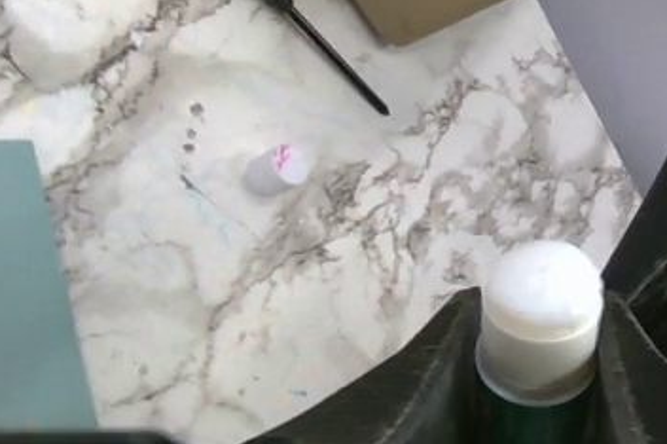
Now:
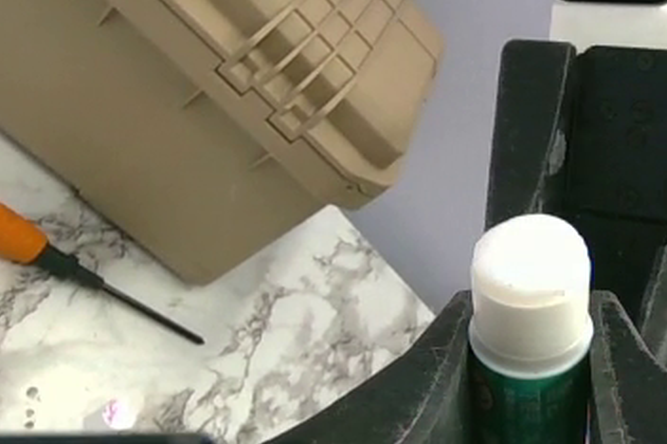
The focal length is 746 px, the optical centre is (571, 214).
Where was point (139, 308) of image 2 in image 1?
[326, 50]
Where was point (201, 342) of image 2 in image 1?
[386, 112]
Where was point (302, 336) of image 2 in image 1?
[489, 141]
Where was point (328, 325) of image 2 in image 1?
[517, 138]
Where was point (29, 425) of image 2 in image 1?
[188, 149]
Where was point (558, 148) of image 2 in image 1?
moved
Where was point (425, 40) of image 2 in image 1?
out of view
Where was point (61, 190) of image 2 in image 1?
out of view
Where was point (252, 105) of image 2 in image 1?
out of view
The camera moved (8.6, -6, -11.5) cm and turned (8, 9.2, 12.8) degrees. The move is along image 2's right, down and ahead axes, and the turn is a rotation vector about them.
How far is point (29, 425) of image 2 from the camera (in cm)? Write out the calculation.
Match in image 1: (188, 149)
Lens distortion: too large to triangulate
Estimated depth ≈ 40.7 cm
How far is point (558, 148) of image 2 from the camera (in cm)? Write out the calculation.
Match in image 1: it moved, so can't triangulate
Estimated depth ≈ 21.1 cm
